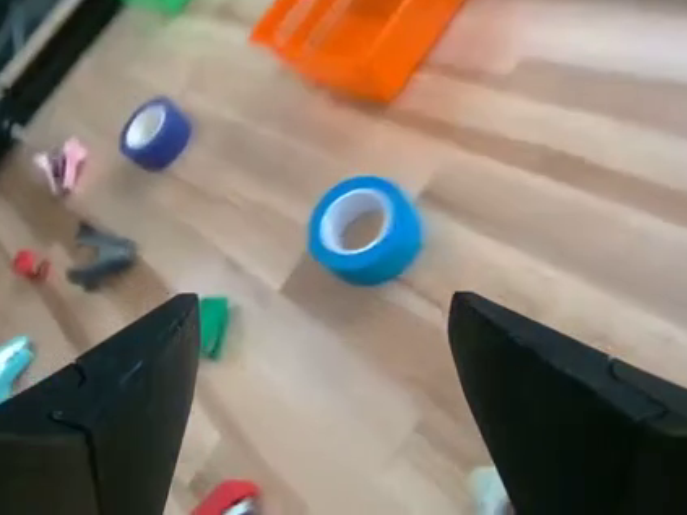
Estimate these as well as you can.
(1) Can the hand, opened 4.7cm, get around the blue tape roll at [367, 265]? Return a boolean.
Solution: False
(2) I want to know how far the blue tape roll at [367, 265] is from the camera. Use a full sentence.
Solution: The camera is separated from the blue tape roll at [367, 265] by 28.7cm.
